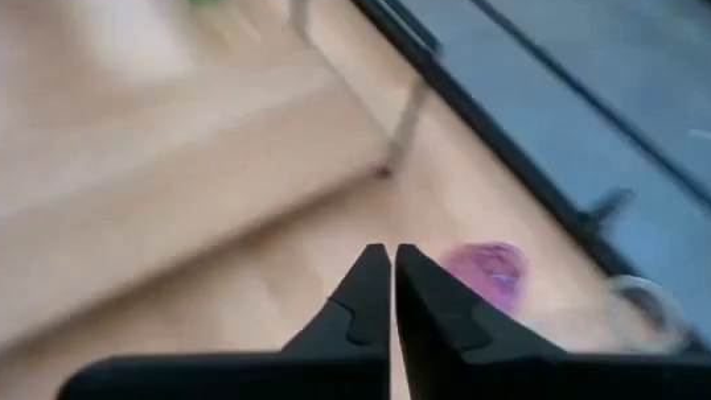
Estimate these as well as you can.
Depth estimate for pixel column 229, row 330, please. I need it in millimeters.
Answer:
Roughly 365 mm.
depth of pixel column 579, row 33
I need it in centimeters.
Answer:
Estimated at 200.0 cm.
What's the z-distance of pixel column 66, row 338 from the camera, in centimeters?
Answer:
34.4 cm from the camera.
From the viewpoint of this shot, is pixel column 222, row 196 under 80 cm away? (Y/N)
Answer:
Y
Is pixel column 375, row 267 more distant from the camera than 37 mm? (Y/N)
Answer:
Y
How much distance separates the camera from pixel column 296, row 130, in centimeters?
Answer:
Maybe 42.3 cm.
